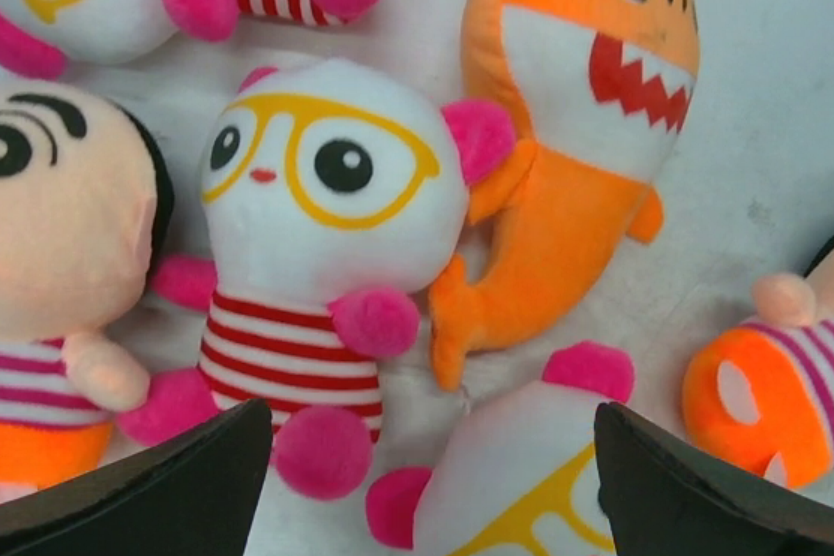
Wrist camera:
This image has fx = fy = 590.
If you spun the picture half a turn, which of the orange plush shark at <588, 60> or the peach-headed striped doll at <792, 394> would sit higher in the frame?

the peach-headed striped doll

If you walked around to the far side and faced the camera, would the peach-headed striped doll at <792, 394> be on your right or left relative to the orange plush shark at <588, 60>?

left

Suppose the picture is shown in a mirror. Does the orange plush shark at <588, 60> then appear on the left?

yes

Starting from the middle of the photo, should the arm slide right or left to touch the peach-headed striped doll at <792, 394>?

right

